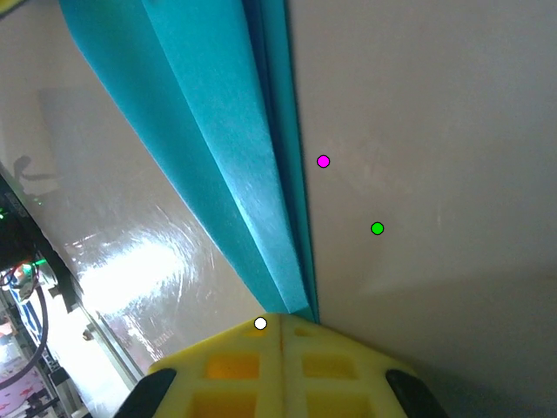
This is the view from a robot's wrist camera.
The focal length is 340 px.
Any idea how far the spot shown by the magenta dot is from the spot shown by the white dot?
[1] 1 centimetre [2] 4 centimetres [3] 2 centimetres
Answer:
2
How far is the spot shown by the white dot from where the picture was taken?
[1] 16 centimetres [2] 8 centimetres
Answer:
2
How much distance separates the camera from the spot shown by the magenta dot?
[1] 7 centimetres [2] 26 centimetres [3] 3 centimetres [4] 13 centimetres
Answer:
1
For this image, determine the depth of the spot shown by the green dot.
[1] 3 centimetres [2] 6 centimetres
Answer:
2
